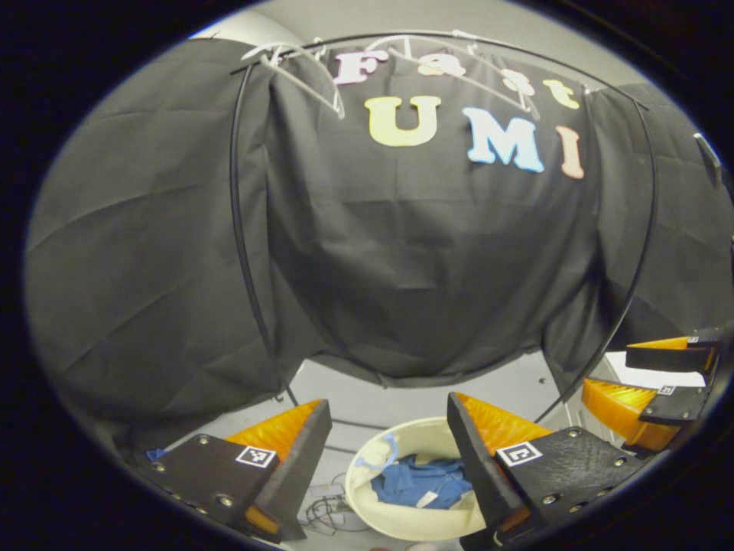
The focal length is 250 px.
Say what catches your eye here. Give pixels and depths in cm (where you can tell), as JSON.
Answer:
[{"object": "dark rail", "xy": [239, 233], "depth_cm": 50.6}, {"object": "cream laundry hamper", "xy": [381, 513]}, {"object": "blue clothes", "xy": [423, 482]}]

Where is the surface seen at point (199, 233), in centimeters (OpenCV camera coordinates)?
(-64.1, -18.0, 76.2)

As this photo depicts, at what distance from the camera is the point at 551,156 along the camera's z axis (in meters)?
0.670

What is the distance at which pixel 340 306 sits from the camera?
1099mm

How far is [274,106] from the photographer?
2.711ft

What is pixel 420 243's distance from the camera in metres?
0.902

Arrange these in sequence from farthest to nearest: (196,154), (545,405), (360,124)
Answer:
(545,405) → (360,124) → (196,154)

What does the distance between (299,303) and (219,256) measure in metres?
0.468

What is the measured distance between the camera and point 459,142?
2.515ft

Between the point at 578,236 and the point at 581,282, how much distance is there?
0.270 m

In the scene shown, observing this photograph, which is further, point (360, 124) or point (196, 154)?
point (360, 124)

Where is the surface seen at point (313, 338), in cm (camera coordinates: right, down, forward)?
(-29.0, 38.5, 126.2)

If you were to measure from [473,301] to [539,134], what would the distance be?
898 millimetres

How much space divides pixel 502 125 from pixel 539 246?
0.604 meters

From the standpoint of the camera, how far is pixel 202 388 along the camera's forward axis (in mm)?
904

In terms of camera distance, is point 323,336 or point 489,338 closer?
point 489,338

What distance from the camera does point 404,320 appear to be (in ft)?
3.534

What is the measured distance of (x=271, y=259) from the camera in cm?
104.9
